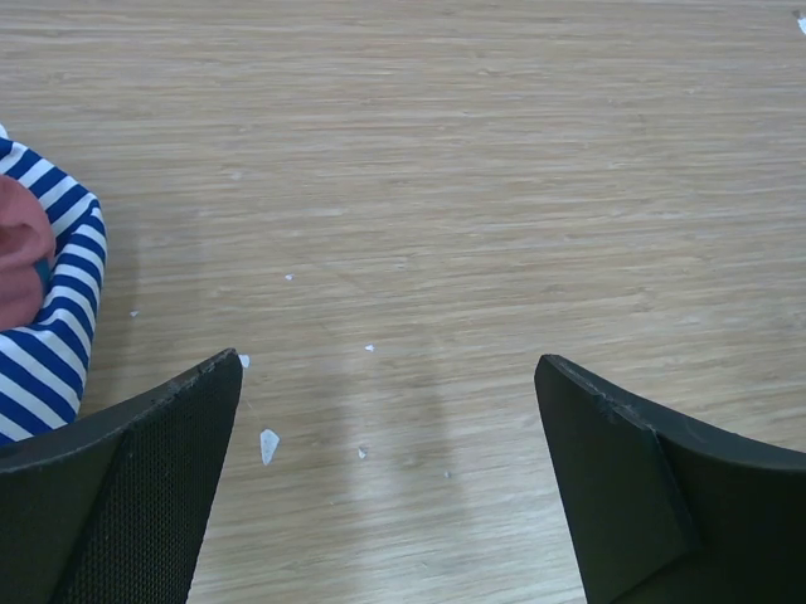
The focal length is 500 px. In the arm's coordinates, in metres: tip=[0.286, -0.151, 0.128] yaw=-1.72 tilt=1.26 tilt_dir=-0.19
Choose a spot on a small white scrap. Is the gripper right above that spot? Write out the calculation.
Small white scrap: at (270, 439)
Where the gripper would land: (365, 422)
Gap right in the image ~ -0.047 m
Gap up in the image ~ -0.010 m
Image right, in the arm's axes = (cos(yaw), sin(yaw)) = (cos(-1.72), sin(-1.72)) = (-0.149, -0.989)
Image up, in the arm's axes = (-sin(yaw), cos(yaw)) = (0.989, -0.149)
Move = gap right * image right + gap up * image up = -0.047 * (-0.149, -0.989) + (-0.010) * (0.989, -0.149) = (-0.003, 0.048) m
New position = tip + move = (0.286, -0.151) + (-0.003, 0.048) = (0.283, -0.103) m
Distance to move = sqrt((-0.003)**2 + 0.048**2) = 0.048 m
Lined up (within 0.02 m)? 0.048 >= 0.02, so no
